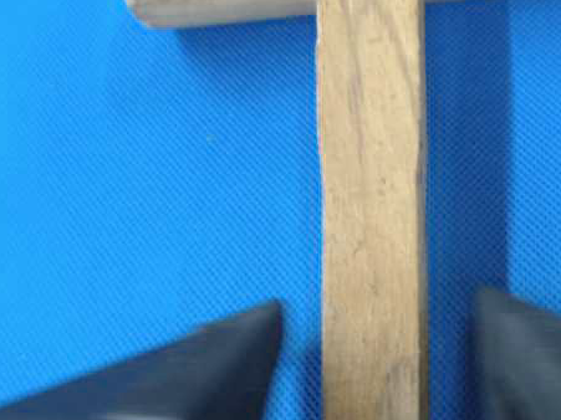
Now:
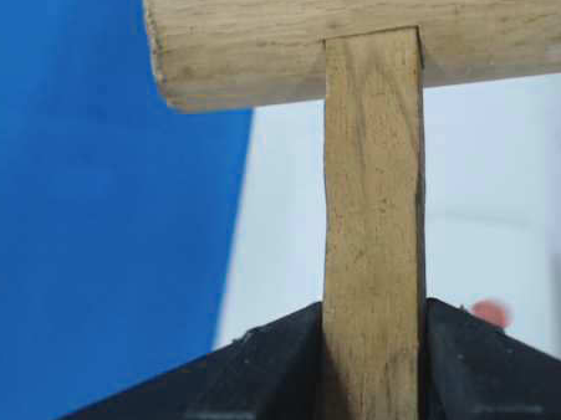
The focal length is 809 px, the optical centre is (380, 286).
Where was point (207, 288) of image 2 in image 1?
out of view
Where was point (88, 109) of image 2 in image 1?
out of view
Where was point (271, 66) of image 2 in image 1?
moved
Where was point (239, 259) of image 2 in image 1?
out of view
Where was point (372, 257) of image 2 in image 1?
moved
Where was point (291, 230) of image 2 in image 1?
out of view
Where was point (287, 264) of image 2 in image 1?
out of view
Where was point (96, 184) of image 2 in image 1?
out of view
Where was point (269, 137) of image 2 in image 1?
out of view
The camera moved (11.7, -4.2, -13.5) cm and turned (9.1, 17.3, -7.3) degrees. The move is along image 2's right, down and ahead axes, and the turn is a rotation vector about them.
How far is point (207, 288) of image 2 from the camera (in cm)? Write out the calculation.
Same point in image 1: out of view, so can't triangulate
Estimated depth ≈ 36.4 cm
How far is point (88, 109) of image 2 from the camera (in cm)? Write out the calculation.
Same point in image 1: out of view, so can't triangulate
Estimated depth ≈ 40.8 cm
